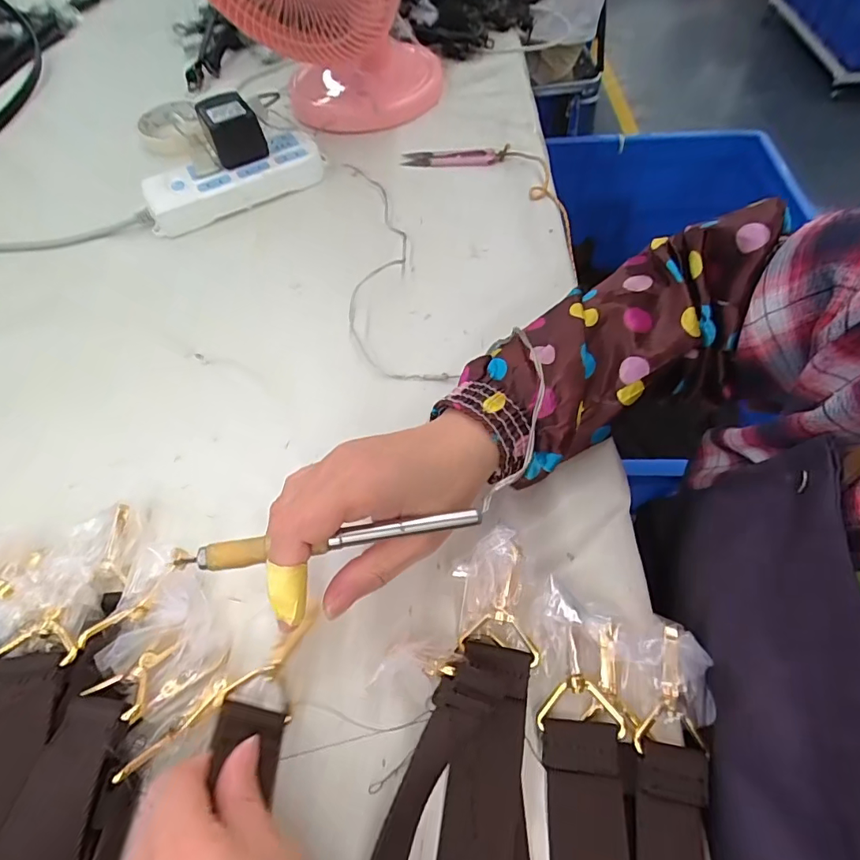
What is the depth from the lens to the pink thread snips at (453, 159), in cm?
52.2
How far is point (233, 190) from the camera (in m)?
0.491
